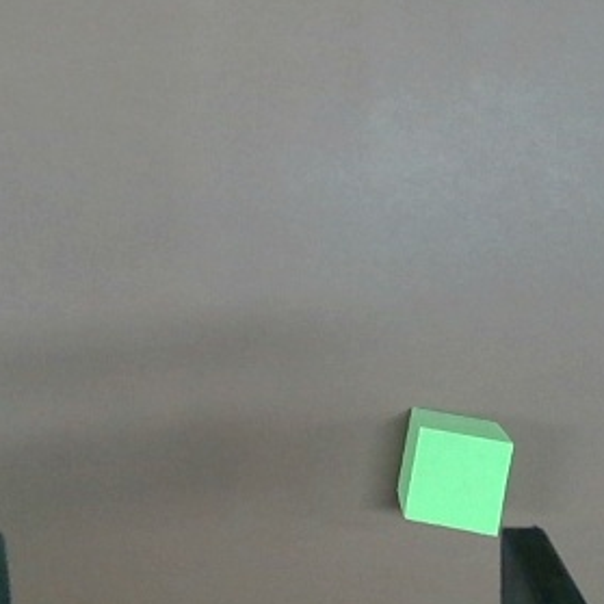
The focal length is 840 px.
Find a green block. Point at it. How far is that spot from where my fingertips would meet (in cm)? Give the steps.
Where the fingertips would meet: at (257, 542), depth ~ 16.4 cm
Green block: at (453, 473), depth ~ 52.8 cm
Ahead = object depth - fingertip depth = 52.8 - 16.4 = 36.4 cm
Right of the fingertips ~ 10.0 cm
Down from the fingertips ~ 8.9 cm
Straight-line distance = sqrt(ahead**2 + right**2 + down**2) = sqrt(36.4**2 + 10.0**2 + 8.9**2) = 38.8 cm
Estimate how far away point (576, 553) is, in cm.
58.1
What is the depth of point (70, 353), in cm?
59.1
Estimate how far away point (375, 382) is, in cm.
58.4
